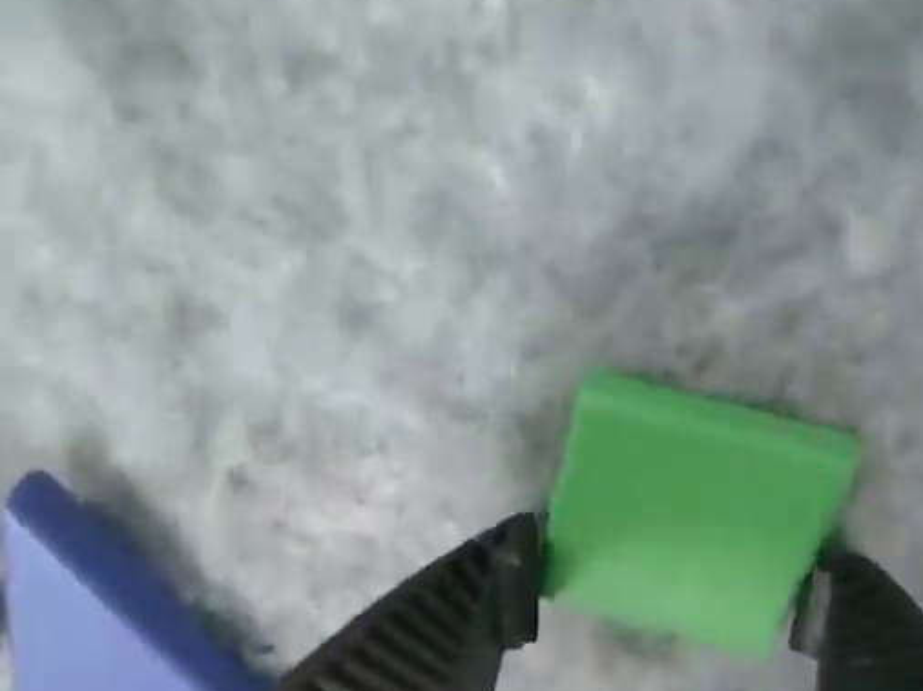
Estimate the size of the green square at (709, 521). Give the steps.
Physical span ≈ 3.6 cm
Opposite edges: (557, 484), (817, 548)
Span in the image = √((817 − 557)² + (548 − 484)²) = 268 px
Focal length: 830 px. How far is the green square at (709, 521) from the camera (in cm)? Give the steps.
Distance from the camera = focal length × physical span ÷ span in the image = 830 × 3.6 ÷ 268 = 11.1 cm
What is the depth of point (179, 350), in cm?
10.9
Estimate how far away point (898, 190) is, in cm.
9.4
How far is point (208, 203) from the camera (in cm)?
9.9
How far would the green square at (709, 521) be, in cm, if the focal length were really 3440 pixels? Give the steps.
Distance from the camera = focal length × physical span ÷ span in the image = 3440 × 3.6 ÷ 268 = 46.2 cm
